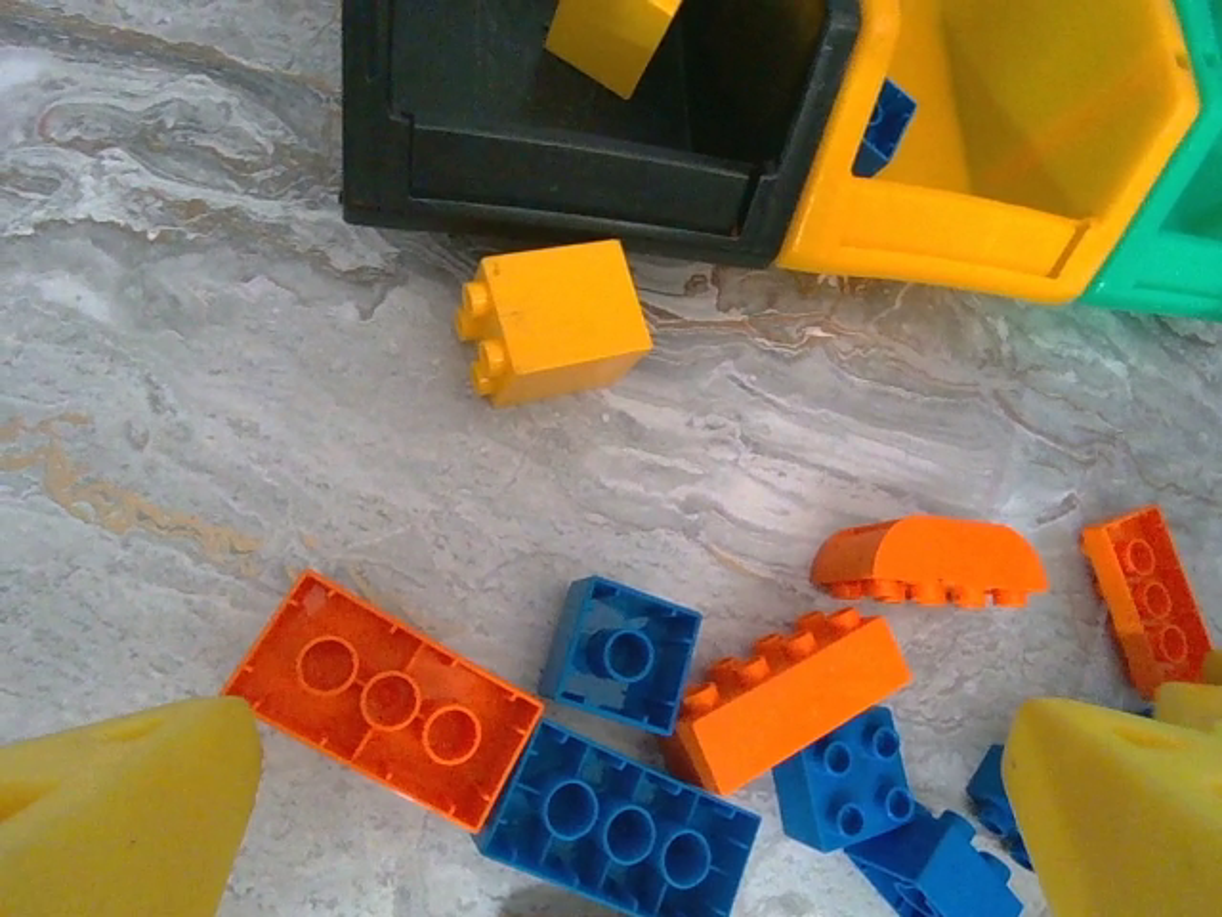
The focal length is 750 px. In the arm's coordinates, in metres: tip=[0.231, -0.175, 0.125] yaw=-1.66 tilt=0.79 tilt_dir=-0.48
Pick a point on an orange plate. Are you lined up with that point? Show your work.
Orange plate: pixel (382, 698)
Where the gripper would land if it went straight down: (491, 705)
Offset right in the image ≈ -0.025 m
Offset up in the image ≈ 0.002 m
Image right, in the arm's axes = (cos(yaw), sin(yaw)) = (cos(-1.66), sin(-1.66)) = (-0.089, -0.996)
Image up, in the arm's axes = (-sin(yaw), cos(yaw)) = (0.996, -0.089)
Move = offset right × image right + offset up × image up = -0.025 × (-0.089, -0.996) + 0.002 × (0.996, -0.089) = (0.004, 0.025) m
Goal = tip + move = (0.231, -0.175) + (0.004, 0.025) = (0.235, -0.150) m
Distance to move = √(0.004² + 0.025²) = 0.025 m
Lined up (within 0.02 m)? 0.025 ≥ 0.02, so no
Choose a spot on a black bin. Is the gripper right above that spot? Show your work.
Black bin: pixel (571, 153)
Where the gripper would land if it went straight down: (491, 705)
Offset right in the image ≈ 0.009 m
Offset up in the image ≈ 0.133 m
Image right, in the arm's axes = (cos(yaw), sin(yaw)) = (cos(-1.66), sin(-1.66)) = (-0.089, -0.996)
Image up, in the arm's axes = (-sin(yaw), cos(yaw)) = (0.996, -0.089)
Move = offset right × image right + offset up × image up = 0.009 × (-0.089, -0.996) + 0.133 × (0.996, -0.089) = (0.132, -0.021) m
Goal = tip + move = (0.231, -0.175) + (0.132, -0.021) = (0.363, -0.196) m
Distance to move = √(0.132² + (-0.021)²) = 0.134 m
Lined up (within 0.02 m)? 0.134 ≥ 0.02, so no
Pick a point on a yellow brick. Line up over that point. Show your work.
Yellow brick: pixel (554, 319)
Where the gripper would land if it went straight down: (491, 705)
Offset right in the image ≈ 0.009 m
Offset up in the image ≈ 0.094 m
Image right, in the arm's axes = (cos(yaw), sin(yaw)) = (cos(-1.66), sin(-1.66)) = (-0.089, -0.996)
Image up, in the arm's axes = (-sin(yaw), cos(yaw)) = (0.996, -0.089)
Move = offset right × image right + offset up × image up = 0.009 × (-0.089, -0.996) + 0.094 × (0.996, -0.089) = (0.093, -0.017) m
Goal = tip + move = (0.231, -0.175) + (0.093, -0.017) = (0.324, -0.192) m
Distance to move = √(0.093² + (-0.017)²) = 0.095 m
Lined up before the move (within 0.02 m)? 0.095 ≥ 0.02, so no
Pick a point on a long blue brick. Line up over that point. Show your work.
Long blue brick: pixel (619, 830)
Where the gripper would land if it went straight down: (491, 705)
Offset right in the image ≈ 0.033 m
Offset up in the image ≈ -0.030 m
Image right, in the arm's axes = (cos(yaw), sin(yaw)) = (cos(-1.66), sin(-1.66)) = (-0.089, -0.996)
Image up, in the arm's axes = (-sin(yaw), cos(yaw)) = (0.996, -0.089)
Move = offset right × image right + offset up × image up = 0.033 × (-0.089, -0.996) + (-0.030) × (0.996, -0.089) = (-0.033, -0.030) m
Goal = tip + move = (0.231, -0.175) + (-0.033, -0.030) = (0.198, -0.205) m
Distance to move = √((-0.033)² + (-0.030)²) = 0.045 m
Lined up before the move (within 0.02 m)? 0.045 ≥ 0.02, so no
